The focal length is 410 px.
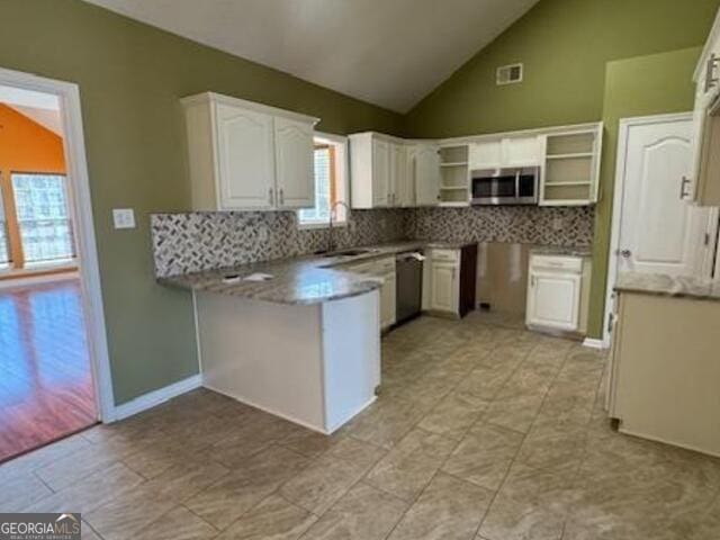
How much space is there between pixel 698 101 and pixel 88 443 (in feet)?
14.2

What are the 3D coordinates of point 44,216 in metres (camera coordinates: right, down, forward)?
(-6.10, -1.03, 7.85)

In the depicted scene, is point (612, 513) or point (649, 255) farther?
point (649, 255)

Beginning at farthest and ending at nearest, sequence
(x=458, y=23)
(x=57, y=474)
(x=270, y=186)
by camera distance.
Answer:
(x=458, y=23) → (x=270, y=186) → (x=57, y=474)

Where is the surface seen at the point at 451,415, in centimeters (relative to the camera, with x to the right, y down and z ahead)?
(62, 99, 275)

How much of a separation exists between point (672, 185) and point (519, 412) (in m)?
2.43

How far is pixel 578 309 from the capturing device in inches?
162

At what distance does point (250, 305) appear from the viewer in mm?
2779

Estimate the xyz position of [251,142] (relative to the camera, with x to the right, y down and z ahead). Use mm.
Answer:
(-823, -968, 3078)

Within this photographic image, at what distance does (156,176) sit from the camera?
2902 mm

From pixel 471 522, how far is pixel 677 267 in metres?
3.08

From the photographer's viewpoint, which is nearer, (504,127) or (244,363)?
(244,363)

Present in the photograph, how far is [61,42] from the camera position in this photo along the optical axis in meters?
2.38

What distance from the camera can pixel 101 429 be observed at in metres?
2.66

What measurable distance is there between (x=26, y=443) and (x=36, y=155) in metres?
7.32

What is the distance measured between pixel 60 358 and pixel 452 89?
17.5 ft

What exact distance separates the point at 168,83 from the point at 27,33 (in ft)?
2.67

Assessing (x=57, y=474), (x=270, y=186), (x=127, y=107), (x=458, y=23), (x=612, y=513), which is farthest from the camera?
(x=458, y=23)

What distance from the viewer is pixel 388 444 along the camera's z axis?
2.43 meters

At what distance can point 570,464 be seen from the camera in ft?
7.32

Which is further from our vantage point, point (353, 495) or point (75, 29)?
point (75, 29)

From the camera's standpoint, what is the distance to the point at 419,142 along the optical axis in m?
5.07

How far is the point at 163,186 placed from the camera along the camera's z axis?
2.94 m
